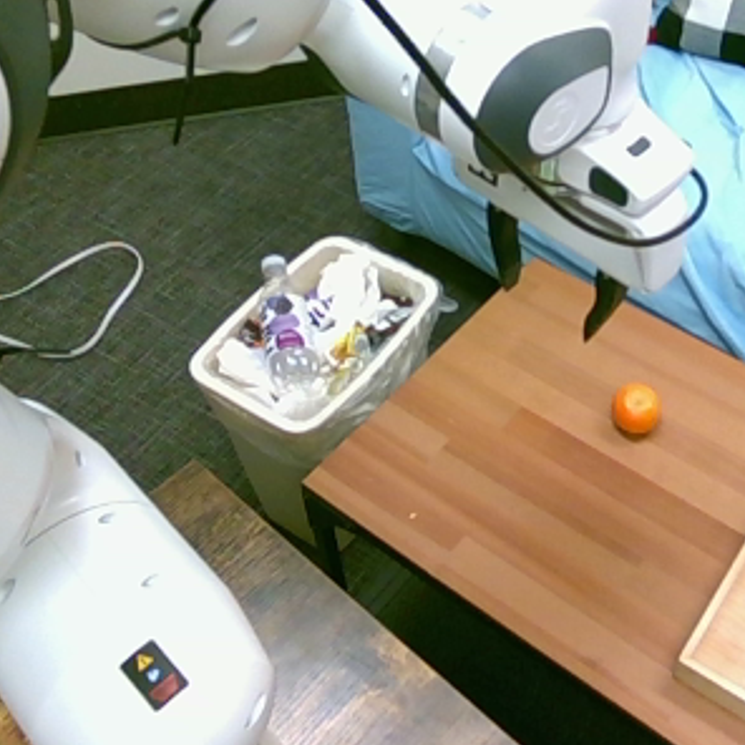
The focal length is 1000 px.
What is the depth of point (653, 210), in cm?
68.4
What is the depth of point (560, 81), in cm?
56.7
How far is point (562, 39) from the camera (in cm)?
56.9
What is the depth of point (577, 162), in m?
0.68
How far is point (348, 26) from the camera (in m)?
0.60
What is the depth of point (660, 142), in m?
0.69
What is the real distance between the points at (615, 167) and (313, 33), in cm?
30.8
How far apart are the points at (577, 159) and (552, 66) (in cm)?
12.4
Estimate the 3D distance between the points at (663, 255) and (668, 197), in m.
0.04
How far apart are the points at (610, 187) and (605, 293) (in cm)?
12.4
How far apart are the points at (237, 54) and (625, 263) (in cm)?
39.7
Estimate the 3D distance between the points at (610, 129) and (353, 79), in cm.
17.6
